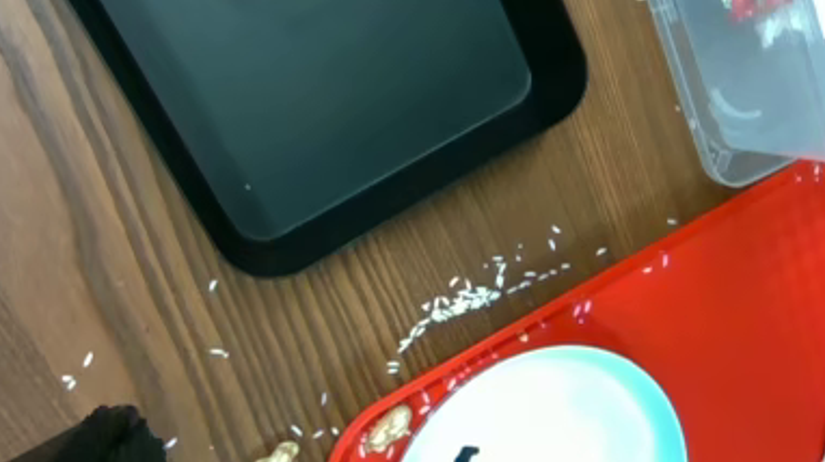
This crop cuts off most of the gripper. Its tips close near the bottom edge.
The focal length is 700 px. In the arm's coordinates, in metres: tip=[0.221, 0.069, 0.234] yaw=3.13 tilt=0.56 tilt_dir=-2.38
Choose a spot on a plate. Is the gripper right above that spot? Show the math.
Plate: at (547, 452)
Going straight down, the gripper lands at: (269, 229)
Gap right in the image ≈ 0.143 m
Gap up in the image ≈ -0.127 m
Image right, in the arm's axes = (cos(yaw), sin(yaw)) = (cos(3.13), sin(3.13)) = (-1.000, 0.012)
Image up, in the arm's axes = (-sin(yaw), cos(yaw)) = (-0.012, -1.000)
Move = gap right × image right + gap up × image up = 0.143 × (-1.000, 0.012) + (-0.127) × (-0.012, -1.000) = (-0.141, 0.129) m
Goal = tip + move = (0.221, 0.069) + (-0.141, 0.129) = (0.080, 0.198) m
Distance to move = √((-0.141)² + 0.129²) = 0.191 m
Lined up (within 0.02 m)? 0.191 ≥ 0.02, so no
